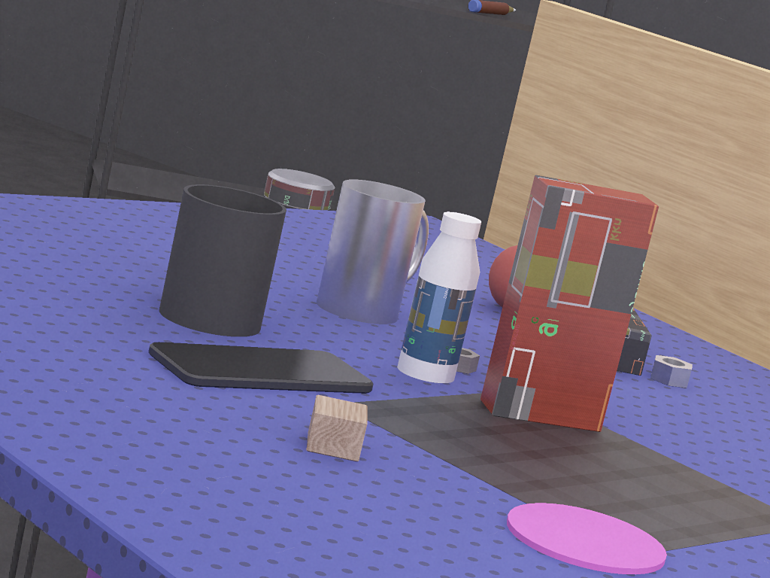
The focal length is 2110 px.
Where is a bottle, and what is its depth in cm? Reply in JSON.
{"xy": [442, 302], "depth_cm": 162.7}
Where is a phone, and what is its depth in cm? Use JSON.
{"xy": [259, 368], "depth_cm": 154.4}
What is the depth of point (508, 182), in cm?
234.1
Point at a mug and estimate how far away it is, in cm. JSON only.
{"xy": [372, 251], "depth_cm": 176.2}
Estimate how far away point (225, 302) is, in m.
1.631
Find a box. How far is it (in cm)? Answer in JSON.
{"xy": [568, 303], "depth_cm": 157.5}
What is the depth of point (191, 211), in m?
1.627
